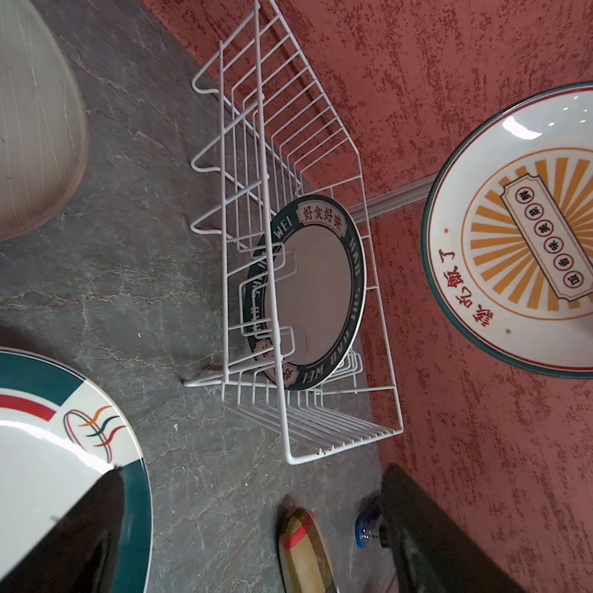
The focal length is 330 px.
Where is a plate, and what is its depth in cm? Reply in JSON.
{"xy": [563, 231], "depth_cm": 26.1}
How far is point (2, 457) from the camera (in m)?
0.176
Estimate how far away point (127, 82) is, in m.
0.326
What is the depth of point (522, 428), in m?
0.646
